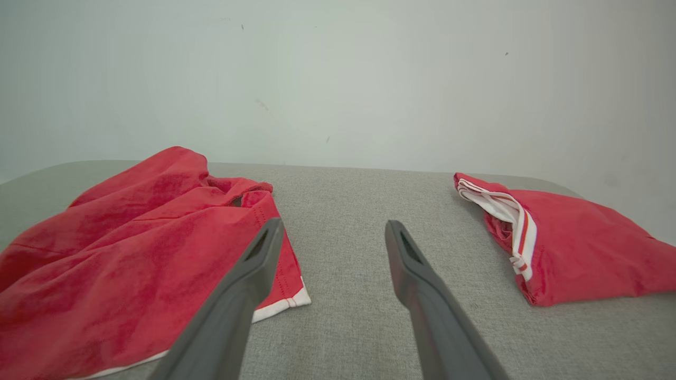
Seen from the camera, the garment at [132, 253] lies at a depth of 19 cm.
Measured in 3D, the distance from the garment at [132, 253] to the spot at [420, 281] is 21 cm.
From the camera's viewpoint, the closer of the spot at [420, 281] and the spot at [101, 352] is the spot at [420, 281].
Along the camera's viewing axis, the spot at [88, 187] is 40 cm out.
The depth at the spot at [441, 291] is 7 cm.
